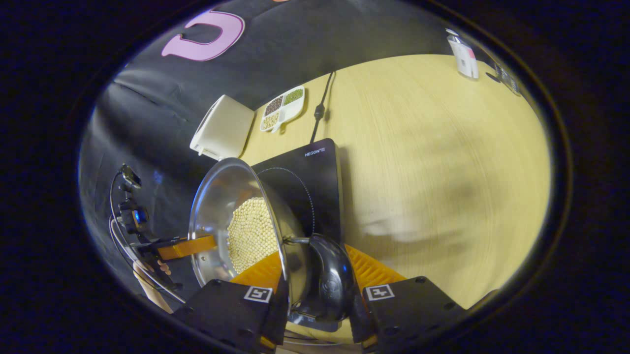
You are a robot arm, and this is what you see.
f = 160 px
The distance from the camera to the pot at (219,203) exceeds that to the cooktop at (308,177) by 4.2 centimetres.
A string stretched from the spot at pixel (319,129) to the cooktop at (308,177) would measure 15.3 centimetres.
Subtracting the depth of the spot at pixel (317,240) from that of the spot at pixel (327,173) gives 10.4 centimetres.
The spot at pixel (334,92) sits 33.3 centimetres from the camera.
